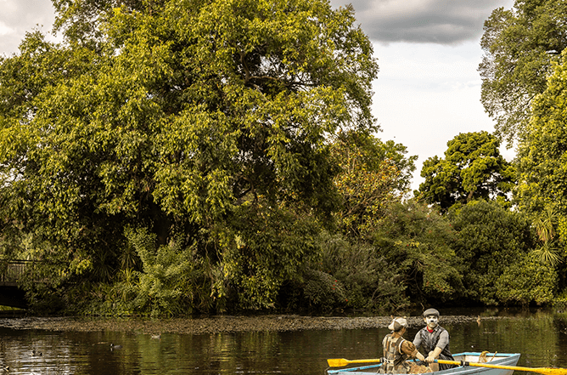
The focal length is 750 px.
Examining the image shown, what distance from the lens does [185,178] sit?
2534 cm

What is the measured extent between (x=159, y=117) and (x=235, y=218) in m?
4.84

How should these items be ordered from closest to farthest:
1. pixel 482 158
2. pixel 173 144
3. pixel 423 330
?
pixel 423 330 → pixel 173 144 → pixel 482 158

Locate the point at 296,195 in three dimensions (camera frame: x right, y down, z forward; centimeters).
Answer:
(53, 30, 3011)

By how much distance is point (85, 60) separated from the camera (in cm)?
3006

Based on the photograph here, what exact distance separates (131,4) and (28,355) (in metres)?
17.9

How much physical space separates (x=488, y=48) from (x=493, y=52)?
116cm

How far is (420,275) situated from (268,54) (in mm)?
16189

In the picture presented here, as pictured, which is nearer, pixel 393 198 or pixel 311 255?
pixel 311 255

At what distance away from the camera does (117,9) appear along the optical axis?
2750 cm

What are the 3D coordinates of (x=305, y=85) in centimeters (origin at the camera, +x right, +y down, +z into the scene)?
(82, -387, 2830)

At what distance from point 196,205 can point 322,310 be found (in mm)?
10717

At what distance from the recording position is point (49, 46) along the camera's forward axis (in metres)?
31.5

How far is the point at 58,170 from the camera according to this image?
26093mm

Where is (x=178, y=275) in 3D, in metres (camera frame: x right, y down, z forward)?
(-3.79, 3.15, 27.08)

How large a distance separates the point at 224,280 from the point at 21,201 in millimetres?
8077

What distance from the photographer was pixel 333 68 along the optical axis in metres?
27.6

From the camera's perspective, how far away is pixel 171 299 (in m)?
27.2

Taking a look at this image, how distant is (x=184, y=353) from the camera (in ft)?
57.7

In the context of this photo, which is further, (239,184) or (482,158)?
(482,158)

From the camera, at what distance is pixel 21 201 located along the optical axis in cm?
2772

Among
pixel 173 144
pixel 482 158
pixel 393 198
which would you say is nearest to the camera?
pixel 173 144

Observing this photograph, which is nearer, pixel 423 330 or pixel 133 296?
pixel 423 330
